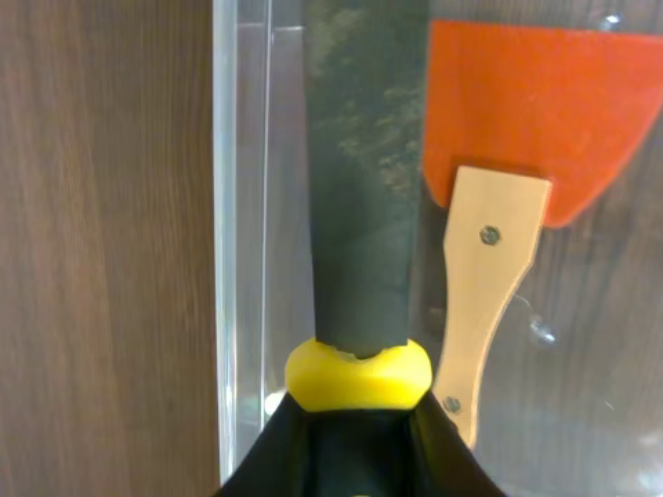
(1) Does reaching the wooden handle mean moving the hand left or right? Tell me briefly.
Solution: Right, as far as I can tell.
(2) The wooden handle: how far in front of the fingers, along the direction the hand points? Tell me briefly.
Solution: Something like 9.6 cm.
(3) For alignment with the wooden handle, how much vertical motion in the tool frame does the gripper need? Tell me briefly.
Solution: Roughly 1.1 cm up.
